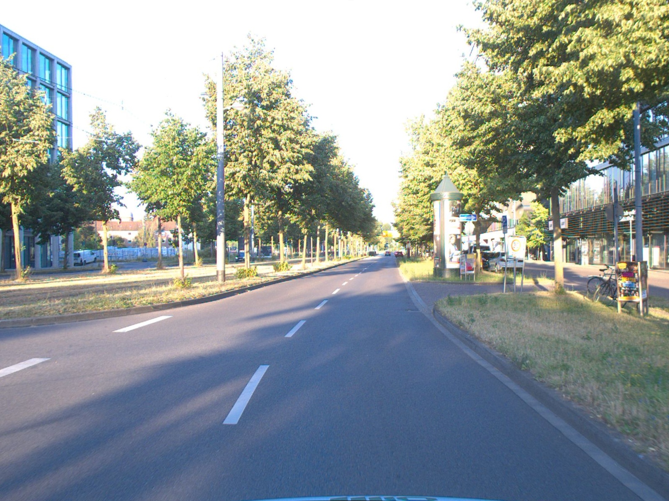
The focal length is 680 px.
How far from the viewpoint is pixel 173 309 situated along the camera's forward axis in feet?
56.1

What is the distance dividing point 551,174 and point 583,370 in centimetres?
1289

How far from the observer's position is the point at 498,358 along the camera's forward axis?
9.05 metres

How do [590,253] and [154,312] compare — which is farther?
[590,253]

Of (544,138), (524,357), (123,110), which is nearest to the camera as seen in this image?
(524,357)

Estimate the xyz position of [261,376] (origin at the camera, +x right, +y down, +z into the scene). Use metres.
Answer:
(-0.88, 1.44, 8.10)

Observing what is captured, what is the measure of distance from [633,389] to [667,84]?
6690 mm

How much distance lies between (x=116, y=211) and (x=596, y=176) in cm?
3301

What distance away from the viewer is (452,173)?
127ft

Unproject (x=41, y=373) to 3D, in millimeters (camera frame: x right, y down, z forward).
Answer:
(-3553, 1422, 8273)

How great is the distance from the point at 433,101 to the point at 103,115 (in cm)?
2885

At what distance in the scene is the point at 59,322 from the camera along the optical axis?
13399 mm

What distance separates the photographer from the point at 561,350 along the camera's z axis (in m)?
8.83

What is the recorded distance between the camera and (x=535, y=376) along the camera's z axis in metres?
7.48

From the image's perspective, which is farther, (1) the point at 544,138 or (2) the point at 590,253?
(2) the point at 590,253

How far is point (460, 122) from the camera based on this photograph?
20950mm

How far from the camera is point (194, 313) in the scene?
16177mm

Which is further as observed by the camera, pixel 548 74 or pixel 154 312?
pixel 154 312

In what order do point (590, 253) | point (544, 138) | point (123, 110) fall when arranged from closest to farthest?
1. point (544, 138)
2. point (123, 110)
3. point (590, 253)

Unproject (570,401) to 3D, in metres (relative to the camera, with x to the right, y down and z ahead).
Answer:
(2.19, 1.34, 6.23)

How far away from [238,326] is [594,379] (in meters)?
7.90

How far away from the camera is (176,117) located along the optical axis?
2259 cm

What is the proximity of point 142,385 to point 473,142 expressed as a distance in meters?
16.7
